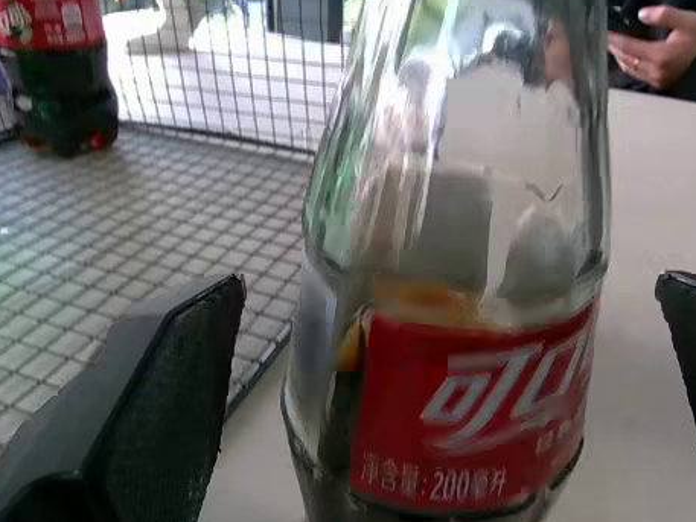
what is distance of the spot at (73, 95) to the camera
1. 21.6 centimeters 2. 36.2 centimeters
2. 36.2 centimeters
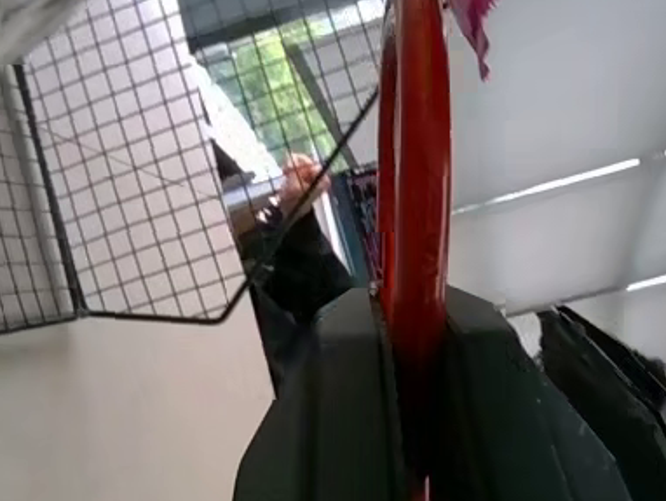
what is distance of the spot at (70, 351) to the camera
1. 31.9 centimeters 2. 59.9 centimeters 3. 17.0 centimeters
1. 31.9 centimeters
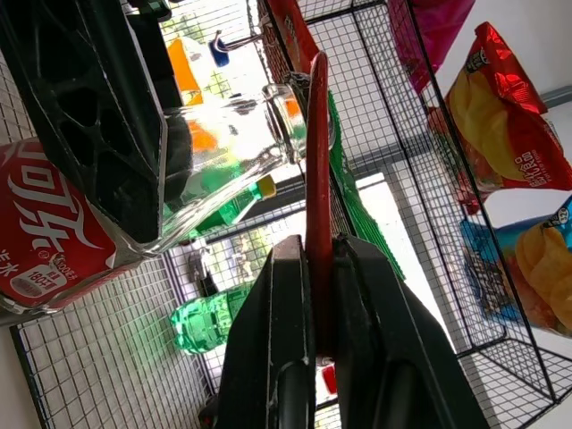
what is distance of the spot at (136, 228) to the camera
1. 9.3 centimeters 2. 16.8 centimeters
1. 9.3 centimeters
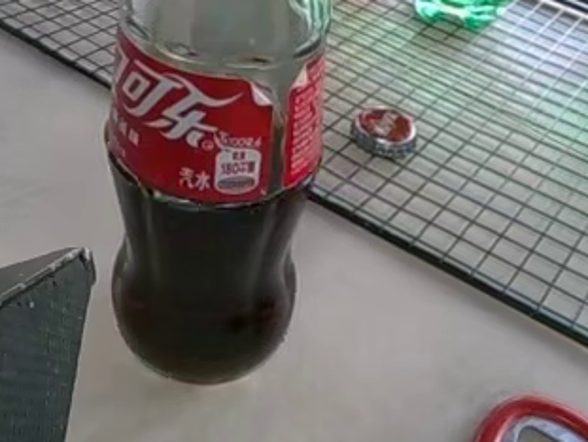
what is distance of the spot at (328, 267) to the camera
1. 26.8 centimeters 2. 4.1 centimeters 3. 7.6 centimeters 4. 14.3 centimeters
1. 26.8 centimeters
